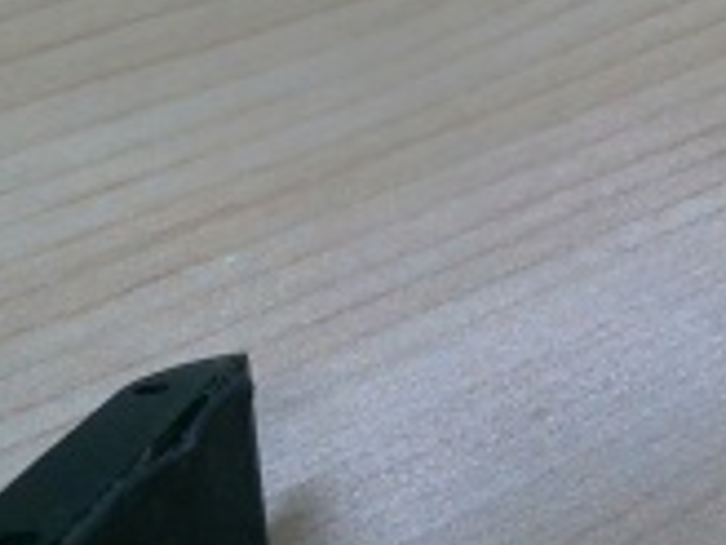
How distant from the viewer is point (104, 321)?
127 millimetres

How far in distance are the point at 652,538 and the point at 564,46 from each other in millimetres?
74

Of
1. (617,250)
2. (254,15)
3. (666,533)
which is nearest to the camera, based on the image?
(666,533)

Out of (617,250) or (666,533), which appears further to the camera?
(617,250)

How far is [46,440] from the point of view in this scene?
119 mm

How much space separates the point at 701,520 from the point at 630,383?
0.02 metres

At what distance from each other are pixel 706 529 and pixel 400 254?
0.169ft

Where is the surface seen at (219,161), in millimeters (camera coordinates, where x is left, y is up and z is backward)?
(19, 15, -138)

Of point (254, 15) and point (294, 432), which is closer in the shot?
point (294, 432)

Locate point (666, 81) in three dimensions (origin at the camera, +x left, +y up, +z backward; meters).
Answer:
(-0.043, 0.027, -0.135)

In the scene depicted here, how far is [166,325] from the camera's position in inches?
4.94

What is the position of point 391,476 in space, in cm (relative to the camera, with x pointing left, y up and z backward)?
(-0.3, -2.3, -11.0)

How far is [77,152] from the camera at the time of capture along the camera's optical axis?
14.2 cm

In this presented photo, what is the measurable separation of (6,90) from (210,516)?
0.295 ft

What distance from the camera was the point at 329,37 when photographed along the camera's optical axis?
5.82 inches

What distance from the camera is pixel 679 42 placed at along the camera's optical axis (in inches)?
5.46

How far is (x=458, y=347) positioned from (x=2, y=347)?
5.6 centimetres

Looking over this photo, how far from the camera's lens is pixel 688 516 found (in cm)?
10.2

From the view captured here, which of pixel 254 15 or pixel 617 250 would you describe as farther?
pixel 254 15

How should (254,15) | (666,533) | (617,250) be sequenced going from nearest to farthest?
1. (666,533)
2. (617,250)
3. (254,15)

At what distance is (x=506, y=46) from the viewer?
143 millimetres

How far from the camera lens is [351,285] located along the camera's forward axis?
4.90 inches
